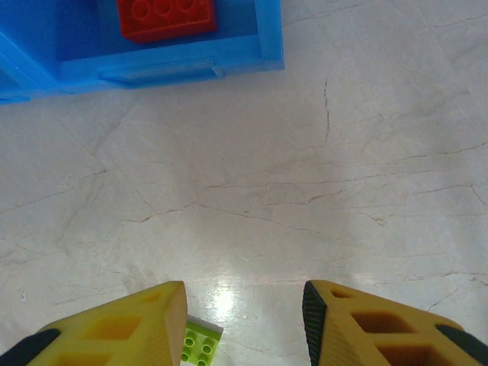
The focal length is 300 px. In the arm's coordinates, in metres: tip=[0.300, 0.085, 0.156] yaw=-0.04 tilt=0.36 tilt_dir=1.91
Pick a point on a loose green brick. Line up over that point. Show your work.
Loose green brick: at (200, 345)
Spot straight below the gripper: (269, 206)
Error right in the picture: about -0.059 m
Error up in the picture: about -0.120 m
Picture right, in the arm's axes = (cos(yaw), sin(yaw)) = (cos(-0.04), sin(-0.04)) = (0.999, -0.040)
Picture up, in the arm's axes = (-sin(yaw), cos(yaw)) = (0.040, 0.999)
Move = error right * picture right + error up * picture up = -0.059 * (0.999, -0.040) + (-0.120) * (0.040, 0.999) = (-0.064, -0.118) m
Goal = tip + move = (0.300, 0.085) + (-0.064, -0.118) = (0.236, -0.033) m
Length of the move = sqrt((-0.064)^2 + (-0.118)^2) = 0.134 m
Lined up to begin with (within 0.02 m)? 0.134 >= 0.02, so no
